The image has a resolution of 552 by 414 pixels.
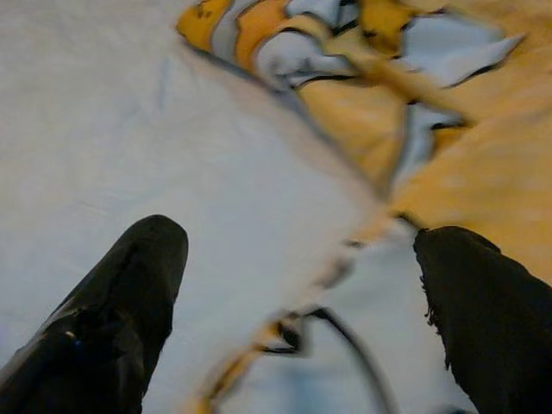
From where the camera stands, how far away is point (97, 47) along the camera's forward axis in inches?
18.99

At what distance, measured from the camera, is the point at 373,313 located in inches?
7.72

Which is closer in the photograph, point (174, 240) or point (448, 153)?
point (174, 240)

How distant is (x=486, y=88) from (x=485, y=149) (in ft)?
0.279

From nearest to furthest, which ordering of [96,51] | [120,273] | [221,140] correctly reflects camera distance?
1. [120,273]
2. [221,140]
3. [96,51]

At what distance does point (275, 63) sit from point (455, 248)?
278mm

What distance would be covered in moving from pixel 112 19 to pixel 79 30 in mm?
52

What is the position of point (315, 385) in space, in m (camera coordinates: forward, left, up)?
(0.185, -0.021, -0.097)

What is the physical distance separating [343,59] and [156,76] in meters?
0.238

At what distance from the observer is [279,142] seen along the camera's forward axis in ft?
1.050

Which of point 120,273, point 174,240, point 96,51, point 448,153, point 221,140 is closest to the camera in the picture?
point 120,273

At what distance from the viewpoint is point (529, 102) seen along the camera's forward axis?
0.846 feet

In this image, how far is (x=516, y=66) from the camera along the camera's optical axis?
11.74 inches

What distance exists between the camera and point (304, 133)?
0.322m

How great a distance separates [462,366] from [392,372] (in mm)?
118

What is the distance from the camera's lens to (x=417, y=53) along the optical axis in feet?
1.094

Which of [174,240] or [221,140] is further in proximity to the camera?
[221,140]

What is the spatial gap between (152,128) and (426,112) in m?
0.257

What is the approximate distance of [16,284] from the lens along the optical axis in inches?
9.98

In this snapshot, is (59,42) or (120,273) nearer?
(120,273)

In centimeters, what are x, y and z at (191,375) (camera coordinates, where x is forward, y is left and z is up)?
(20.4, 4.9, -10.0)

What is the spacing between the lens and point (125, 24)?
526mm

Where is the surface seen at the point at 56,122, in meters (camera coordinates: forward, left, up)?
(0.372, 0.235, 0.087)
